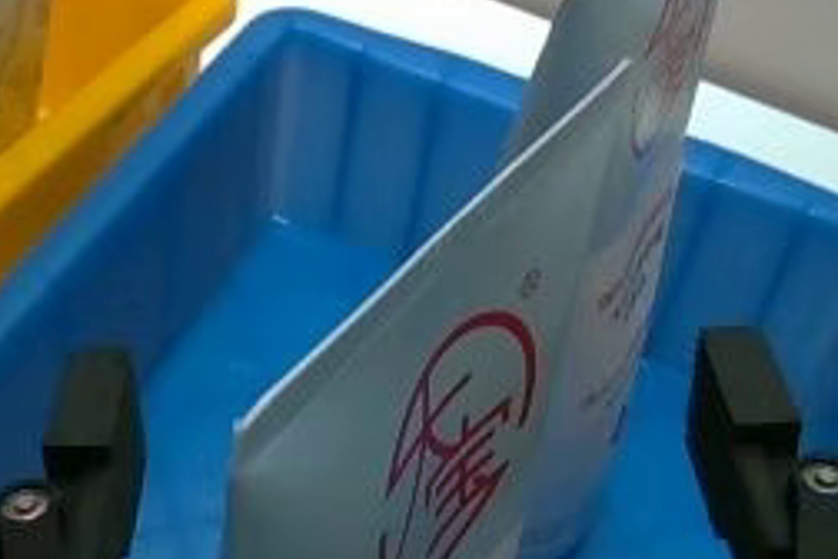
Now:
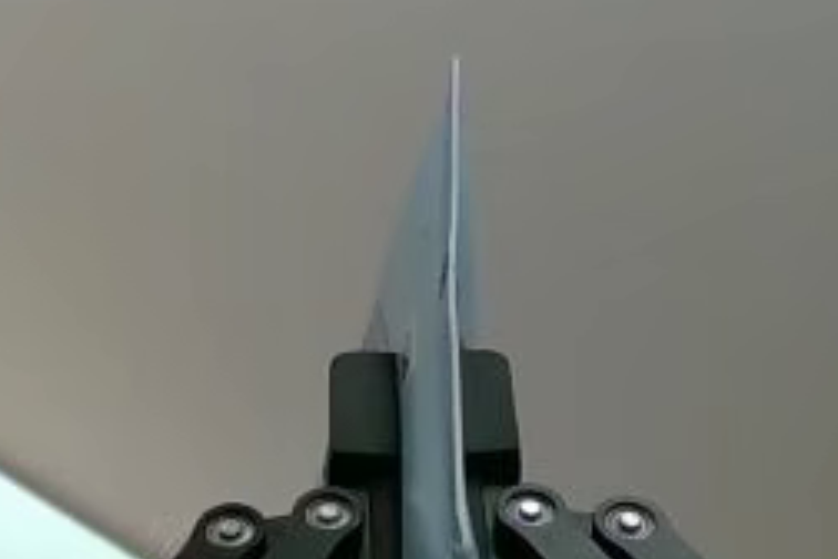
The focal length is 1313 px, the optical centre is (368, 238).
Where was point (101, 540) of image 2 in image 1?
out of view
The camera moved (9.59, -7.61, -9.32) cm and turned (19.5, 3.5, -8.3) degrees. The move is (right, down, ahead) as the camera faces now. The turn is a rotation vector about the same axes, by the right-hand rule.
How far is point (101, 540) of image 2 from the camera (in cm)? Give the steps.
Match in image 1: out of view, so can't triangulate
Estimated depth ≈ 59.7 cm
